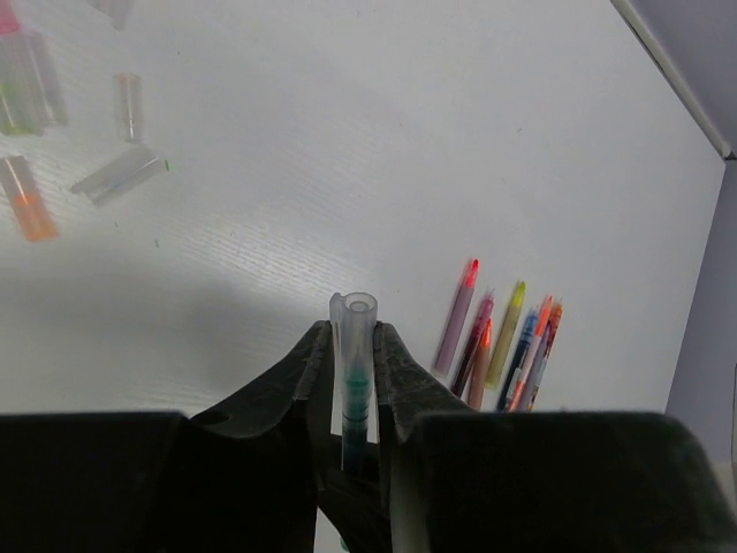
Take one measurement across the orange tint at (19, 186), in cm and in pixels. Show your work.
Real size: about 4.1 cm
Edges: (6, 157), (43, 240)
Size in pixels = sqrt((43 - 6)^2 + (240 - 157)^2) = 91 px
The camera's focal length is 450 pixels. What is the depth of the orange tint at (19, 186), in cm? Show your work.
Depth = focal length * real size / size in pixels = 450 * 4.1 / 91 = 20.3 cm
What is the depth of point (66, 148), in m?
0.22
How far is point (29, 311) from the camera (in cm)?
21.9
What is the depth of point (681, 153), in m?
0.59
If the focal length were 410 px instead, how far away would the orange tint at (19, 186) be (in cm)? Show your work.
Depth = focal length * real size / size in pixels = 410 * 4.1 / 91 = 18.5 cm
